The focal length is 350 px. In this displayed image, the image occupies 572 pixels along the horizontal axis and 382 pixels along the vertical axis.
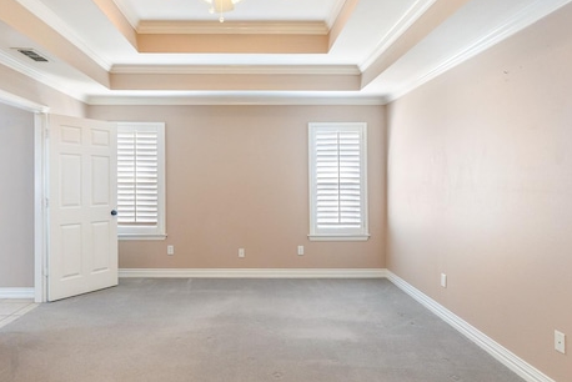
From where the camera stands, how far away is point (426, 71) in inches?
148

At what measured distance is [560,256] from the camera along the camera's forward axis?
93.1 inches

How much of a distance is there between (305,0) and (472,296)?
118 inches

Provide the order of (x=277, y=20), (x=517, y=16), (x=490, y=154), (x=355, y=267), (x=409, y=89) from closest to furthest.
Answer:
1. (x=517, y=16)
2. (x=490, y=154)
3. (x=277, y=20)
4. (x=409, y=89)
5. (x=355, y=267)

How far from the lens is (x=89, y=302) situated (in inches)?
147

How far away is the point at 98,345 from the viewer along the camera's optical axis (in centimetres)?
281

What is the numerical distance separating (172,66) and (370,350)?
3715mm

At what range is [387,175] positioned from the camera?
5.05m

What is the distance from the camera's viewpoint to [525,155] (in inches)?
103

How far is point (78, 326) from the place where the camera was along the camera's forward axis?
10.3 ft

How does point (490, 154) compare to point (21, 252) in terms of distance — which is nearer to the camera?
point (490, 154)

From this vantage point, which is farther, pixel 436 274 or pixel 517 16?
pixel 436 274

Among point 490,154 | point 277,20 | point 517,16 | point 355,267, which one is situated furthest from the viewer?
point 355,267

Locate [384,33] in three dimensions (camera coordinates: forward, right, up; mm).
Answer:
(3346, 918, 1517)

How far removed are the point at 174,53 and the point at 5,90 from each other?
1668 mm

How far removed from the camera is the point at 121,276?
185 inches

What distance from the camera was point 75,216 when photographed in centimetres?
391

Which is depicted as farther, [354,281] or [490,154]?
[354,281]

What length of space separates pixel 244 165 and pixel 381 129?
2.03 metres

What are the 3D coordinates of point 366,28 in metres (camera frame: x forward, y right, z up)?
(3.18, 0.72, 1.50)

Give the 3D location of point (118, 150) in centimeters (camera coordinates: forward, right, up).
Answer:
(460, -238, 58)

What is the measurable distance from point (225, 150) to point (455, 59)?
2924 mm

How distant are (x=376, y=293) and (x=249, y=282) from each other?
1.61 meters
